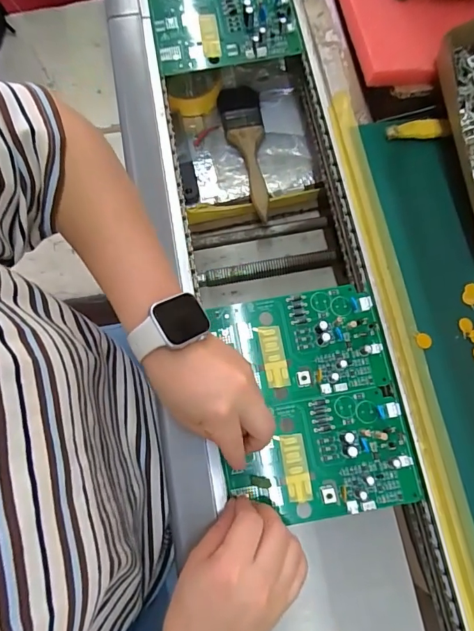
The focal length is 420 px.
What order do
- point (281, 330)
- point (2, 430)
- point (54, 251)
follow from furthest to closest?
point (54, 251), point (281, 330), point (2, 430)

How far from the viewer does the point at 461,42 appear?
1.251 ft

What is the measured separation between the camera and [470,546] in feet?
1.08

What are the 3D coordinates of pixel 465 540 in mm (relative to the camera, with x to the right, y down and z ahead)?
(182, 179, 331)

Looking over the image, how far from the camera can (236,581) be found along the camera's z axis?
269 millimetres

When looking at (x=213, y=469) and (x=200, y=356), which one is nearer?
(x=200, y=356)

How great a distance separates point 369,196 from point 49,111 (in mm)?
278

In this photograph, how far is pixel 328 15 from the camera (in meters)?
0.45

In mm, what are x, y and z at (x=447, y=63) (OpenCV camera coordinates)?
(189, -226, 374)

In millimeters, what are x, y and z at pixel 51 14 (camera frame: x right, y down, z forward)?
(-335, -543, 749)

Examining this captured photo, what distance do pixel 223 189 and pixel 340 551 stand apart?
42.2 cm

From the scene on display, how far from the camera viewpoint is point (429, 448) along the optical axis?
34.8 centimetres

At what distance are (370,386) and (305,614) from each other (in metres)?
0.24

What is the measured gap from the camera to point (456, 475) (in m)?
0.34

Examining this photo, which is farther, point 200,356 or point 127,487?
point 127,487

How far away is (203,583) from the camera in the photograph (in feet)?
0.90

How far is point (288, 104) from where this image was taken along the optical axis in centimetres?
52.9

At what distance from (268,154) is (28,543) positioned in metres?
0.46

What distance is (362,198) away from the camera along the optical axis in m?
0.39

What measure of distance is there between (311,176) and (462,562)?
418 millimetres

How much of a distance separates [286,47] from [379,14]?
0.10 metres

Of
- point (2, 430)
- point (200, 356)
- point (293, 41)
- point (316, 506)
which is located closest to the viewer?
point (2, 430)
